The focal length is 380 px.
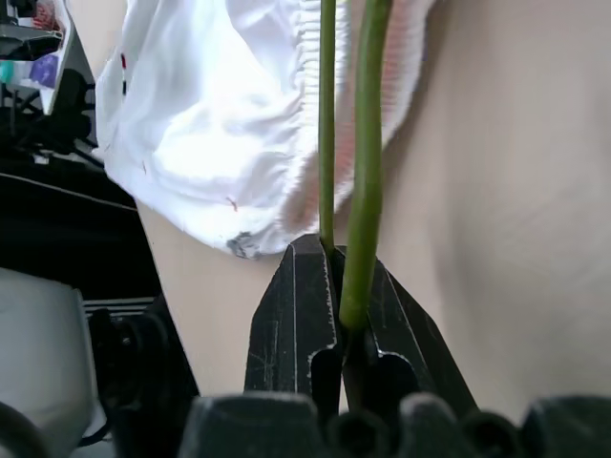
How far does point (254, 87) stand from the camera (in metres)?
0.18

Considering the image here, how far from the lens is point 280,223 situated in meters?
0.16

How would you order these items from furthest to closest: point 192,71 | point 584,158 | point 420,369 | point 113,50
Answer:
1. point 113,50
2. point 192,71
3. point 584,158
4. point 420,369

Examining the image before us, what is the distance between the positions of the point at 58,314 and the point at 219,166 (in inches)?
8.73

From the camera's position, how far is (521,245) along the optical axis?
0.11 metres

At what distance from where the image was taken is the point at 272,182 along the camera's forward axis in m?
0.17

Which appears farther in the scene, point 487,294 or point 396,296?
point 487,294

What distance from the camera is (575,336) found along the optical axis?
9.7 centimetres

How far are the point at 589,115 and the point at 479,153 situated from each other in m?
0.03

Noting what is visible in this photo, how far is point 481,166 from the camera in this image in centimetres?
11.4

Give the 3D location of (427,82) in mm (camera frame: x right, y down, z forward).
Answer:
(40, -47, 123)

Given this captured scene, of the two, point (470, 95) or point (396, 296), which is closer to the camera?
point (396, 296)

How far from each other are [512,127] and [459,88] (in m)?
0.02

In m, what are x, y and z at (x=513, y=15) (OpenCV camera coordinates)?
(0.060, -0.061, 0.108)

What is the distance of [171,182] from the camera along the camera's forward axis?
0.24 m

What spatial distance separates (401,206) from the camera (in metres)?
0.13

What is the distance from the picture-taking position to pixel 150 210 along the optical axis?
0.879 feet

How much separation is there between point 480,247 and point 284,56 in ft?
0.36

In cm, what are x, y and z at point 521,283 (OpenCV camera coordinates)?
(6.2, 1.6, 10.6)

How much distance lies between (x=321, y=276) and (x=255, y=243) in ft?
0.35

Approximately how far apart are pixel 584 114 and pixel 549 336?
0.06 m

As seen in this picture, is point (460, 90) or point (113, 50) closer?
point (460, 90)

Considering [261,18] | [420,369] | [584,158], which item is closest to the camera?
[420,369]
